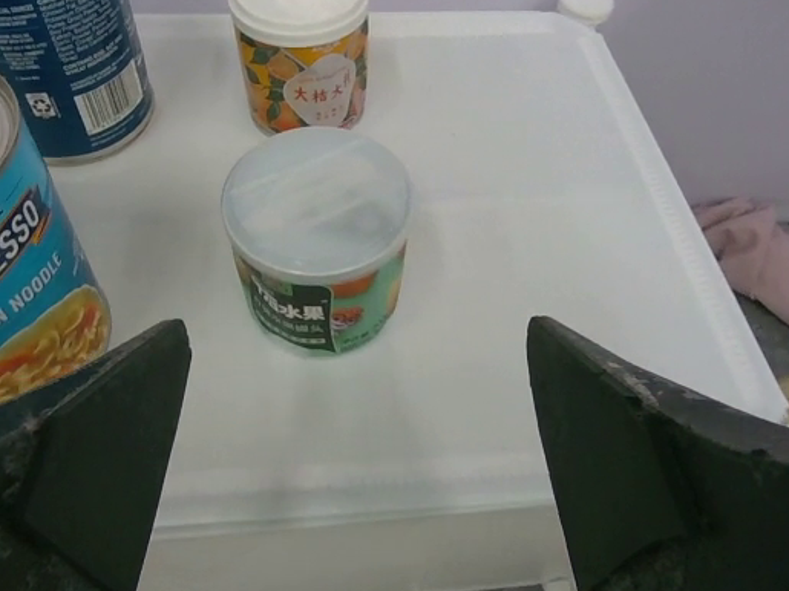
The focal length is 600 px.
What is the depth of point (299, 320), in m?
0.224
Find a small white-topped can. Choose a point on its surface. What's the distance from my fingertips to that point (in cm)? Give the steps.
Where the fingertips would meet: at (355, 332), depth ≈ 14.9 cm
Small white-topped can: at (299, 3), depth ≈ 27.3 cm
Forward = object depth - fingertip depth = 27.3 - 14.9 = 12.4 cm
Right of the fingertips ≈ -2.7 cm
Down from the fingertips ≈ -13.4 cm
Distance = sqrt(forward^2 + right^2 + down^2) = sqrt(12.4^2 + (-2.7)^2 + (-13.4)^2) = 18.5 cm
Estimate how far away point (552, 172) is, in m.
0.311
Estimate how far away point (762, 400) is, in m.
0.237
